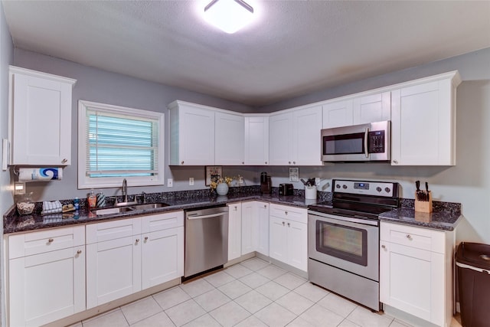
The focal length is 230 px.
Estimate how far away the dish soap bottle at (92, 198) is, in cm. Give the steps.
Endpoints: (91, 189), (91, 209)
Actual size ≈ 21.4 cm
Apparent size = 209 - 189 = 20 px
Depth = focal length × actual size / apparent size = 230 × 21.4 / 20 = 246.1 cm
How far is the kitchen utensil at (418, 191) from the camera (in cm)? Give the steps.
Endpoints: (419, 180), (419, 200)
Actual size ≈ 20.5 cm
Apparent size = 200 - 180 = 20 px
Depth = focal length × actual size / apparent size = 230 × 20.5 / 20 = 235.8 cm
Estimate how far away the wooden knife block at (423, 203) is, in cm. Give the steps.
Endpoints: (423, 190), (423, 213)
Actual size ≈ 22.5 cm
Apparent size = 213 - 190 = 23 px
Depth = focal length × actual size / apparent size = 230 × 22.5 / 23 = 225.0 cm
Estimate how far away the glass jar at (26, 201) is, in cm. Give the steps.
Endpoints: (25, 193), (25, 214)
Actual size ≈ 19.6 cm
Apparent size = 214 - 193 = 21 px
Depth = focal length × actual size / apparent size = 230 × 19.6 / 21 = 214.7 cm
